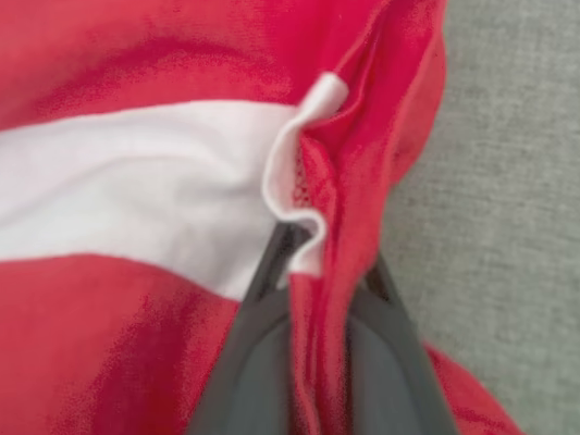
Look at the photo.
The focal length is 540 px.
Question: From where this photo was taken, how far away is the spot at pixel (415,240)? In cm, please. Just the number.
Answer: 10

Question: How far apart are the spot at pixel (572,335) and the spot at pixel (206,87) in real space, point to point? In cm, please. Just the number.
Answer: 8

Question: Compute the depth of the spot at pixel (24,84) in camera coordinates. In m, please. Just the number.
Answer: 0.11

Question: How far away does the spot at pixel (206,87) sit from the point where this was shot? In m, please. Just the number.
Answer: 0.11

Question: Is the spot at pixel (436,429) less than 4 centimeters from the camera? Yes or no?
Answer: no

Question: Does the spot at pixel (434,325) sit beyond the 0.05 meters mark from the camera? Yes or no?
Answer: yes

